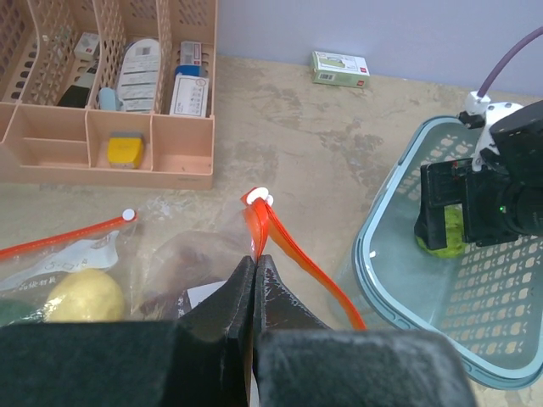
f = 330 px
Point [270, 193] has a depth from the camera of 51.9 cm.
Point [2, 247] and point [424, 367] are 52.3 cm apart.
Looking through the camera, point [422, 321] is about 27.9 cm away.
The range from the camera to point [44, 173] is 43.8 cm.
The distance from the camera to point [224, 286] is 10.3 cm.
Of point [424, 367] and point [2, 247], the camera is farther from point [2, 247].
